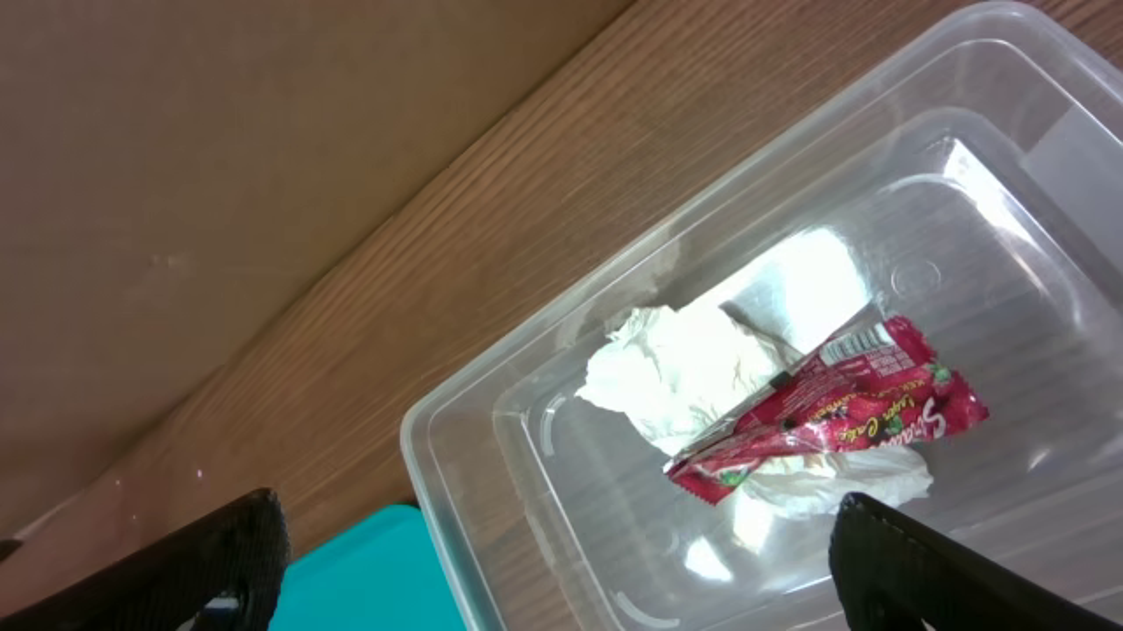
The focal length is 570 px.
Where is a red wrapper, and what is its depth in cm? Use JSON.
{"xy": [871, 395], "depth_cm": 24.7}
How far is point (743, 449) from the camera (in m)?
0.252
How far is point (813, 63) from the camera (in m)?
0.313
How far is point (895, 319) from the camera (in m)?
0.273
